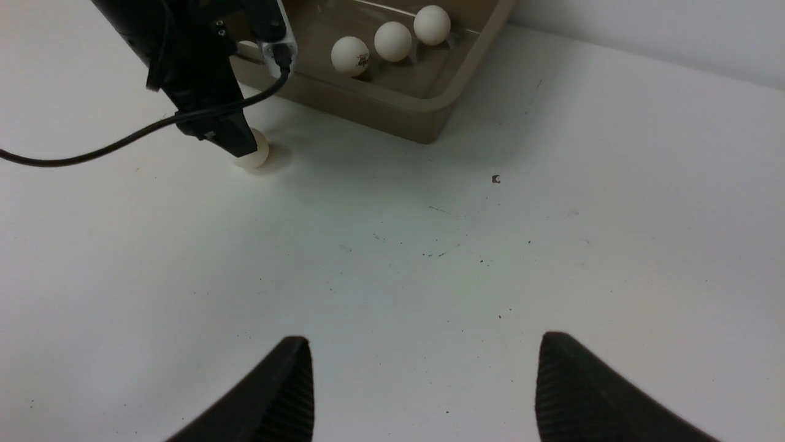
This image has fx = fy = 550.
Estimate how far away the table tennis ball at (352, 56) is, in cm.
57.9
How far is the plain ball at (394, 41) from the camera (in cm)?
59.6
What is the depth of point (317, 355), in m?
0.45
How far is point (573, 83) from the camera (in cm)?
58.0
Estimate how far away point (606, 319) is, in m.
0.45
